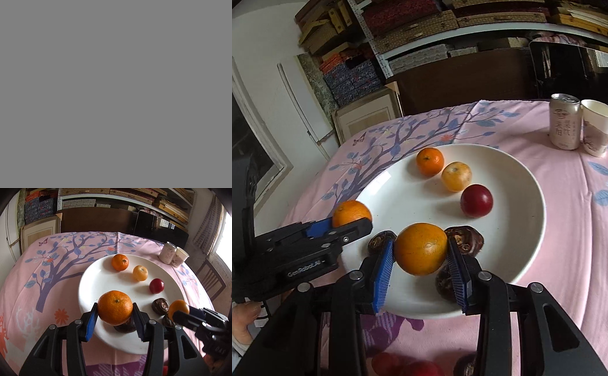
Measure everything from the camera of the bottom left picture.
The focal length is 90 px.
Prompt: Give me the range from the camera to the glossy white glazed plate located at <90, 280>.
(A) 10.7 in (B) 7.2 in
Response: (B)

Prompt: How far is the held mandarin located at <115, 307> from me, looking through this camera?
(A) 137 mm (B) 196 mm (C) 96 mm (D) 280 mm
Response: (C)

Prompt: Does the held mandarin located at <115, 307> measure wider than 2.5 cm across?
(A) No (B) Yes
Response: (B)

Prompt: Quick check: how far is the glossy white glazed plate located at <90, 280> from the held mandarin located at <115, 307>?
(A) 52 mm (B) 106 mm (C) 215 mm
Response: (B)

